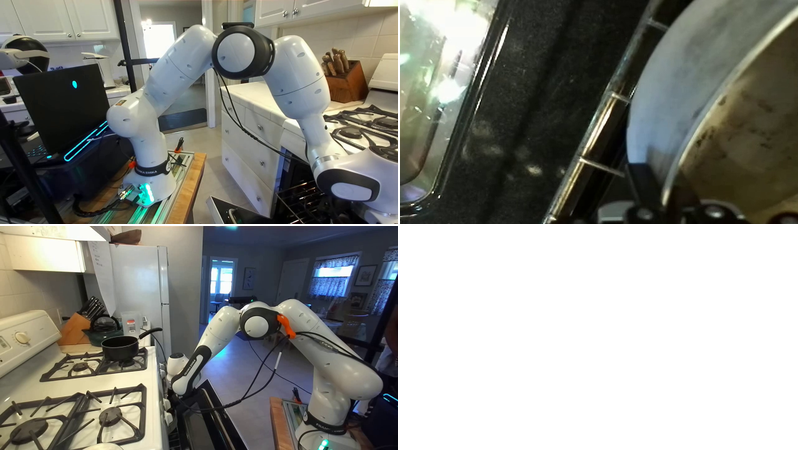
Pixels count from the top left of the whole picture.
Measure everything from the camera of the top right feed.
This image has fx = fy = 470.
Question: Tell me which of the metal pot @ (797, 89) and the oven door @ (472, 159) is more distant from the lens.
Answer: the oven door

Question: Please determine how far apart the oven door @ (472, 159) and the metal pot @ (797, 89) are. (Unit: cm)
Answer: 25.5 cm

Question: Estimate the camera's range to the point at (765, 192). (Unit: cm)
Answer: 24.0 cm

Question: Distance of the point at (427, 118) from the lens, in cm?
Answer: 37.4 cm

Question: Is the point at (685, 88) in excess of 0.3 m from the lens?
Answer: no

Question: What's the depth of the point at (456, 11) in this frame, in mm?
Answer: 341 mm

